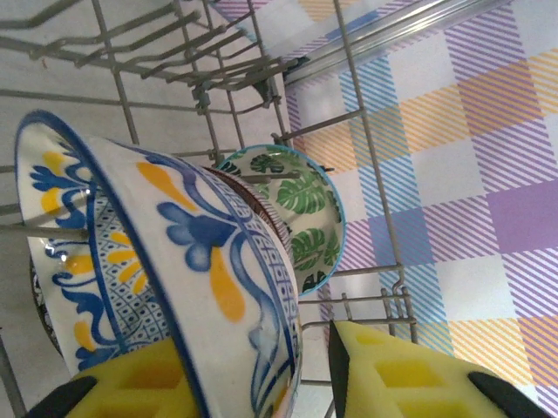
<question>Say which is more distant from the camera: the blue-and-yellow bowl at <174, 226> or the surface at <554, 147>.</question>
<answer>the surface at <554, 147></answer>
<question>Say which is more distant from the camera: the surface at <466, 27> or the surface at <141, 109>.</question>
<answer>the surface at <466, 27></answer>
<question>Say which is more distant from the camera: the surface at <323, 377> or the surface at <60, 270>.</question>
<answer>the surface at <323, 377></answer>
